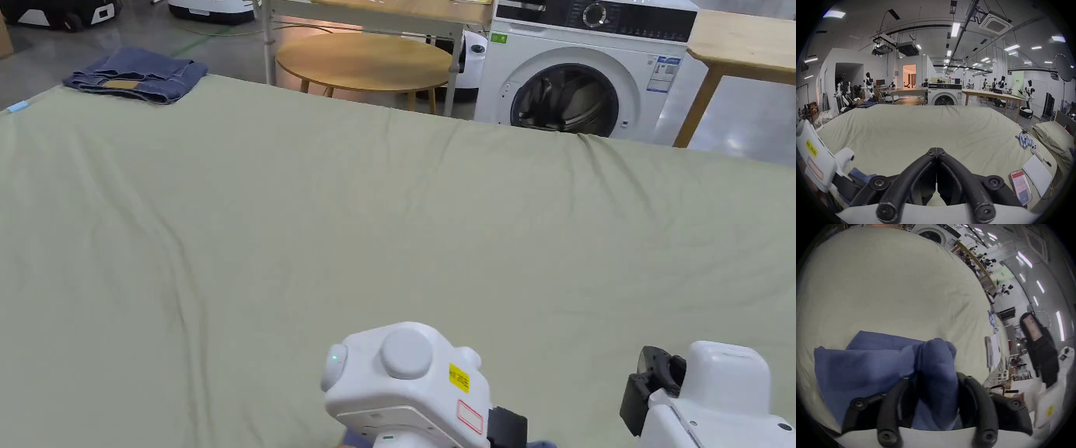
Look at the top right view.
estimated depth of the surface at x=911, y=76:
6.4 metres
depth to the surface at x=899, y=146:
0.3 metres
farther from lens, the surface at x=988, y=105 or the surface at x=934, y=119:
the surface at x=988, y=105
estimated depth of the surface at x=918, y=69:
5.7 metres
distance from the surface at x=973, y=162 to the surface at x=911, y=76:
7.2 metres
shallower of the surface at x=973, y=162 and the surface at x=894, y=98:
the surface at x=973, y=162
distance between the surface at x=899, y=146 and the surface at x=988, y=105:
4.1 metres
